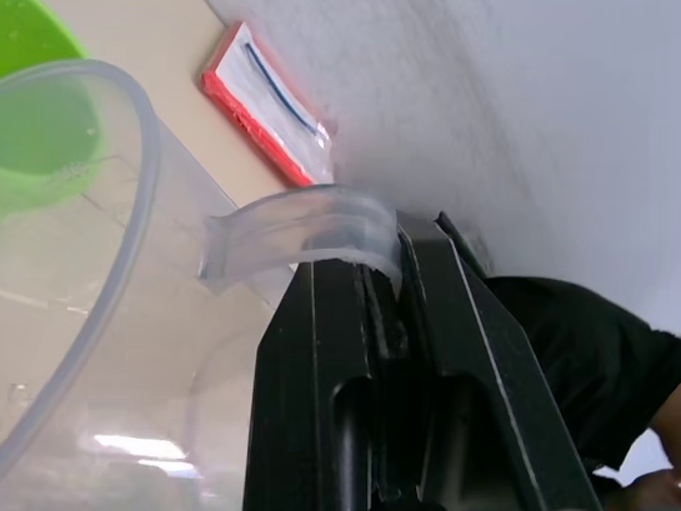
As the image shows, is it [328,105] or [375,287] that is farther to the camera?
[328,105]

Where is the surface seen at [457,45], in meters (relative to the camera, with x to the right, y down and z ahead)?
(0.173, -0.311, 0.731)

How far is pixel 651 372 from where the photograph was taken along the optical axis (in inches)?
34.19

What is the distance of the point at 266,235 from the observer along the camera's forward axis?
3.27 inches

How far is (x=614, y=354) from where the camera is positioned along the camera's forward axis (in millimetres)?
852

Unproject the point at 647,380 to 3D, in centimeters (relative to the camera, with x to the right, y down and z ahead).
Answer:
(53.6, 21.8, 86.7)

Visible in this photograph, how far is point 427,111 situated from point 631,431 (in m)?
0.662

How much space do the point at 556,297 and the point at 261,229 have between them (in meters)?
0.865

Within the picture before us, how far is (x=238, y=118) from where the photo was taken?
0.587 m

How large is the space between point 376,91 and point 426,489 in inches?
30.53

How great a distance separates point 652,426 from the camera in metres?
0.882

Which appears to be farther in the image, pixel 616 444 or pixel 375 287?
pixel 616 444

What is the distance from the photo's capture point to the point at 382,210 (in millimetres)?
84

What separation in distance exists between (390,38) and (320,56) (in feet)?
0.352

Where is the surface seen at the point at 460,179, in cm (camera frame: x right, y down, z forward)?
(21.7, -13.9, 90.4)

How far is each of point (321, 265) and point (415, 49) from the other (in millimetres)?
741

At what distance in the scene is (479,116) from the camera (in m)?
0.816

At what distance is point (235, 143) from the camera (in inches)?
22.95

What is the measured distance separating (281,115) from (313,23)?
0.149 meters

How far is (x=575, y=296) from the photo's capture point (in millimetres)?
865
